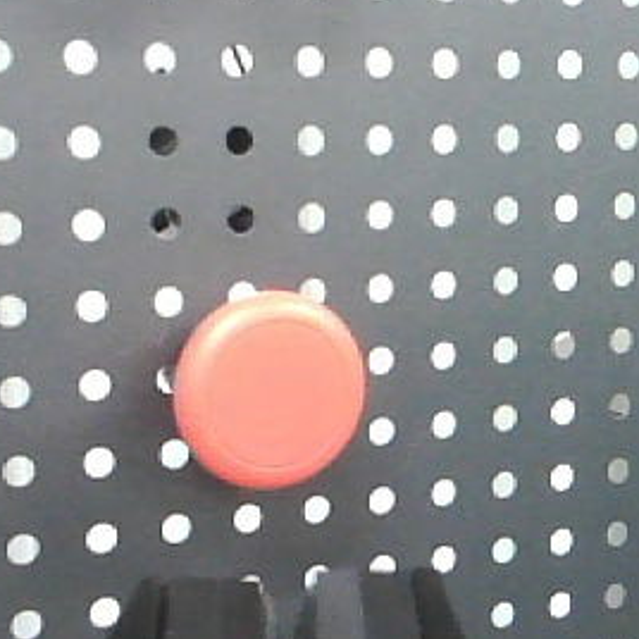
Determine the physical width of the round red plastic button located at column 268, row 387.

3.9 centimeters

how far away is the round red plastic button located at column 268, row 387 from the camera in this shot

22.7 centimeters

